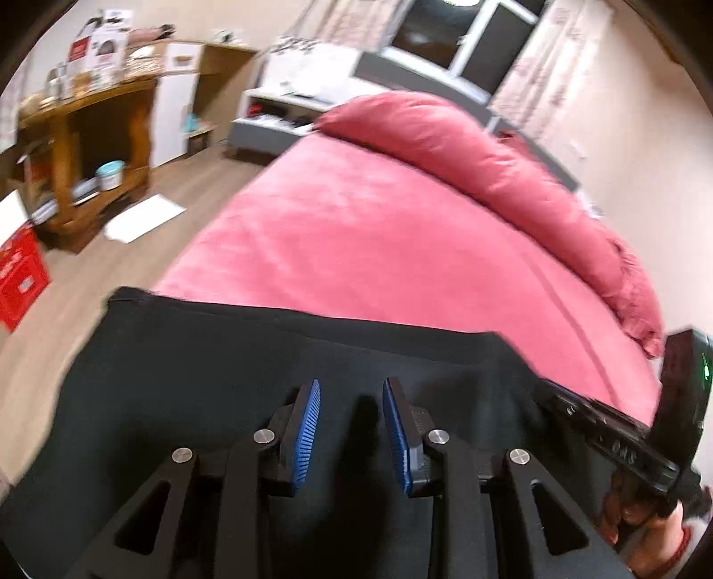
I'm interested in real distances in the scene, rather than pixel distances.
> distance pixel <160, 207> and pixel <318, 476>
1.242 meters
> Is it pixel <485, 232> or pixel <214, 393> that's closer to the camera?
pixel <214, 393>
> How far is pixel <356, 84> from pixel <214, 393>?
1.841 meters
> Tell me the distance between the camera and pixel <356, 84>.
1.263 meters
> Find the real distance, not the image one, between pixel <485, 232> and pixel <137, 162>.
1.314 meters
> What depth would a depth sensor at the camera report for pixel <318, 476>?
0.111 meters
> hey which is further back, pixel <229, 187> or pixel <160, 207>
pixel <229, 187>
